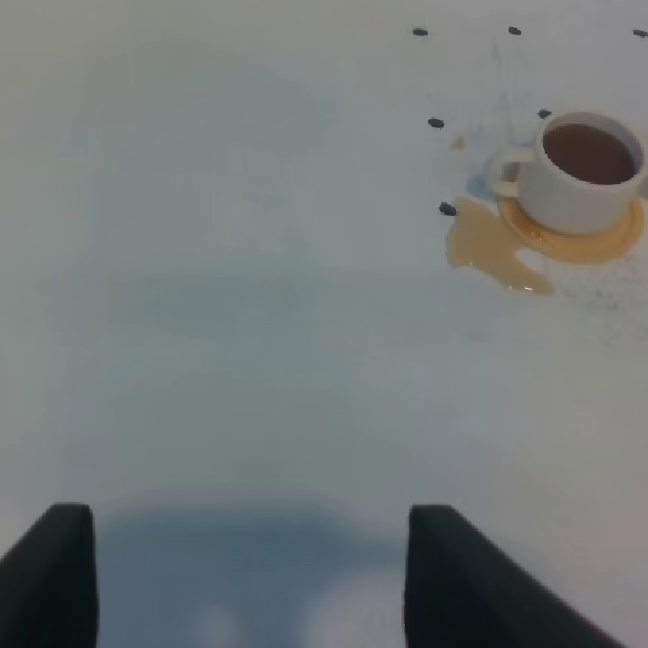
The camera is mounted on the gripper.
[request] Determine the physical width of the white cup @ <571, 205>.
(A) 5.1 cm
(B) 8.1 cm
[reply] A
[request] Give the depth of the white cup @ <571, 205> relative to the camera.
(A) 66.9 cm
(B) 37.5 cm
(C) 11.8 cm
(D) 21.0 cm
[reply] B
